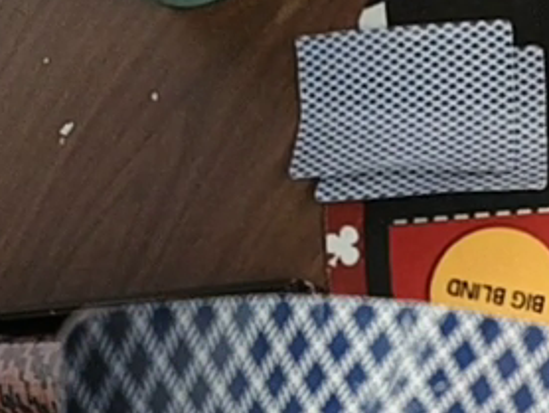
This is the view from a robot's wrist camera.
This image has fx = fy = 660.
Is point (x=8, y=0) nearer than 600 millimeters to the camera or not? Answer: Yes
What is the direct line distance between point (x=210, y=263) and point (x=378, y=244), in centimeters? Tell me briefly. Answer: Point (x=210, y=263) and point (x=378, y=244) are 7.3 centimeters apart.
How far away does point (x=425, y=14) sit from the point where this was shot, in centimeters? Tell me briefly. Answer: Point (x=425, y=14) is at a depth of 25.4 centimeters.
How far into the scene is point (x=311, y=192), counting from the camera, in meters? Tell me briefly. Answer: The depth of point (x=311, y=192) is 0.262 meters.
